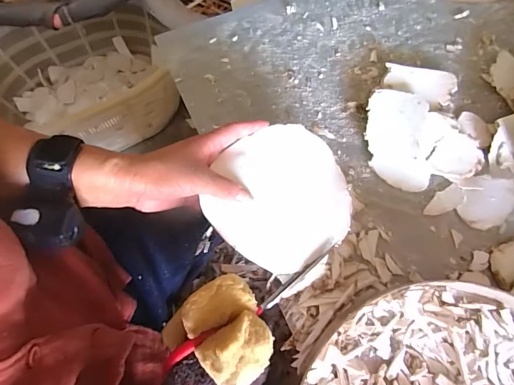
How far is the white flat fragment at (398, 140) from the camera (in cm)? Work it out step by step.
Endpoints: (396, 90), (399, 189)
True span: about 12.4 cm
Apparent span = sqrt((399 - 396)^2 + (189 - 90)^2) = 99 px
Focal length: about 350 px
Depth = focal length * true span / apparent span = 350 * 12.4 / 99 = 43.8 cm
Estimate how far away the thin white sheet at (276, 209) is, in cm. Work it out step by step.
Endpoints: (236, 141), (317, 256)
True span: about 14.2 cm
Apparent span = sqrt((317 - 236)^2 + (256 - 141)^2) = 141 px
Depth = focal length * true span / apparent span = 350 * 14.2 / 141 = 35.2 cm
